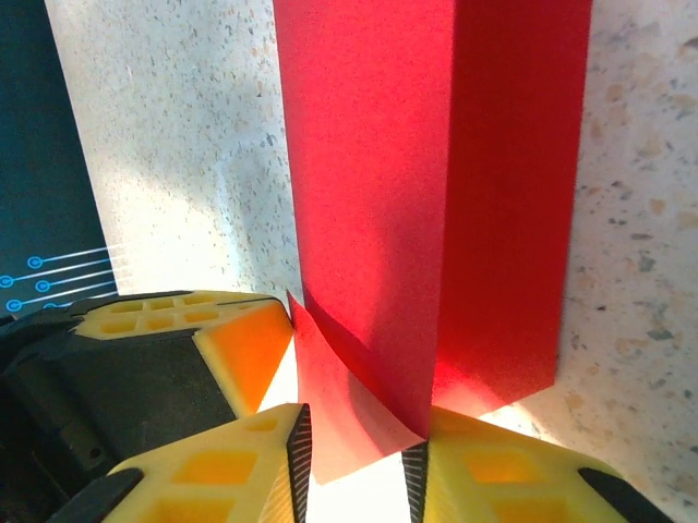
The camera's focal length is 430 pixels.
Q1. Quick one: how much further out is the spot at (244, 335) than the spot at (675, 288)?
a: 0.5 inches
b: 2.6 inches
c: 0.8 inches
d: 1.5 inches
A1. b

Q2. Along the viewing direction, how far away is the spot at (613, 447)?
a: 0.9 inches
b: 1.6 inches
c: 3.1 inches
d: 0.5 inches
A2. c

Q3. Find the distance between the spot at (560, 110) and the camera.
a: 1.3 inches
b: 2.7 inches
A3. b

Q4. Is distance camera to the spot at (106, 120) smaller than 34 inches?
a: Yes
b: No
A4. a

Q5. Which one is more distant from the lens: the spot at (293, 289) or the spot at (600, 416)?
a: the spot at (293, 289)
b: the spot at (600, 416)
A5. a

